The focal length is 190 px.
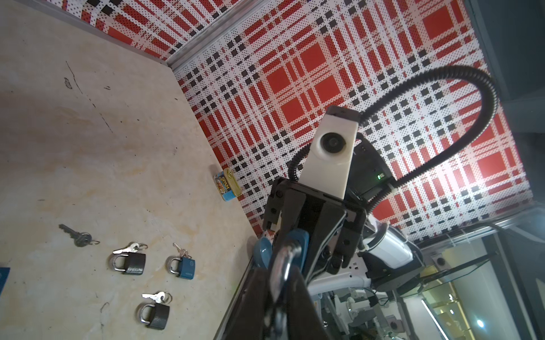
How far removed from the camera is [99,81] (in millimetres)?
416

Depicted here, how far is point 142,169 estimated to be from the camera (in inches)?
16.71

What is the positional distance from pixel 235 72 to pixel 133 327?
0.724m

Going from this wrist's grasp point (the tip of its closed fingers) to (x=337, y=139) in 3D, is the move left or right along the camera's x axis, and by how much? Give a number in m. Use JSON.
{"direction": "right", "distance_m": 0.052}

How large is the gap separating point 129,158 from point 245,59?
518mm

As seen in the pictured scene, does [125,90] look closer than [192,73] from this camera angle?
Yes

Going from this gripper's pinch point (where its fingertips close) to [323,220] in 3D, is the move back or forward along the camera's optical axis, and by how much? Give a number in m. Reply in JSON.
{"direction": "forward", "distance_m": 0.070}

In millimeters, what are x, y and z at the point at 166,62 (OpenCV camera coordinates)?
(-412, -370, 717)

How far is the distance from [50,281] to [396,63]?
36.09 inches

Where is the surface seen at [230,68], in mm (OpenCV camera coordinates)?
(-175, -358, 734)

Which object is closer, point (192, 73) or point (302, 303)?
point (302, 303)

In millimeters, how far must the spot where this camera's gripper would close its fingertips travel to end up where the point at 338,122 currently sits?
122

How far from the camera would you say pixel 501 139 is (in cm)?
63.1

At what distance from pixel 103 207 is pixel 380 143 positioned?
77.9cm

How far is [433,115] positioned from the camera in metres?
0.651

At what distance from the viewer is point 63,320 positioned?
23.7cm

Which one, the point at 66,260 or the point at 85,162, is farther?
the point at 85,162

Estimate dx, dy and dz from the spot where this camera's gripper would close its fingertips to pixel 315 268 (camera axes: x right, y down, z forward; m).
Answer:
(0.036, 0.033, 0.079)

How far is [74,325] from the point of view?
0.798ft

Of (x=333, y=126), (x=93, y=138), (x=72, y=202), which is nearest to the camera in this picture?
(x=333, y=126)

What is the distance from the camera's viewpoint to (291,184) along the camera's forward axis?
0.675 ft

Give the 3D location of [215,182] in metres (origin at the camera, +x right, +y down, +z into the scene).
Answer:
(-0.208, 0.046, 0.658)

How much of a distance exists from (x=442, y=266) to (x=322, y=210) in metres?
0.810

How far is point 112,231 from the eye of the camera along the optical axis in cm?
32.3

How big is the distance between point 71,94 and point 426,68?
930 mm

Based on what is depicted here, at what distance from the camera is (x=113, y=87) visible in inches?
17.48

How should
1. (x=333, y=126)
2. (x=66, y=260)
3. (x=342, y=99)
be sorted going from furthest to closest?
1. (x=342, y=99)
2. (x=66, y=260)
3. (x=333, y=126)
